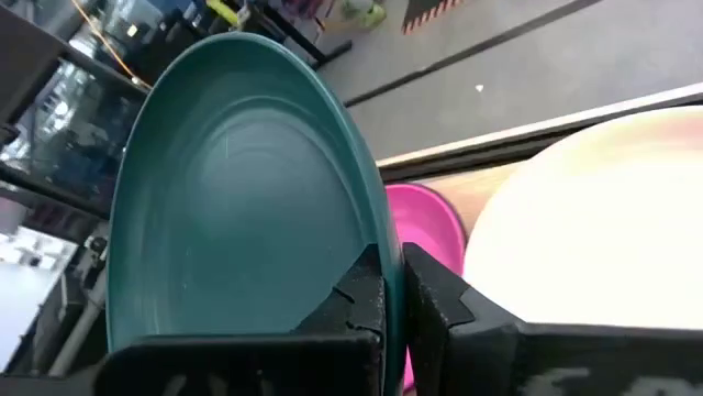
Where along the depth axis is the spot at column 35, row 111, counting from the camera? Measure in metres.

2.936 metres

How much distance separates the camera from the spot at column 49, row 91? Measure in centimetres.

299.8 centimetres

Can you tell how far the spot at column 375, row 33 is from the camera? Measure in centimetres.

306.4 centimetres

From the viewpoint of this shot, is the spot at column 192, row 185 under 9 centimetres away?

No

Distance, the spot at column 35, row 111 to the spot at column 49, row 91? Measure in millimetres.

204 millimetres

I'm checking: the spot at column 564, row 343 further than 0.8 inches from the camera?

Yes

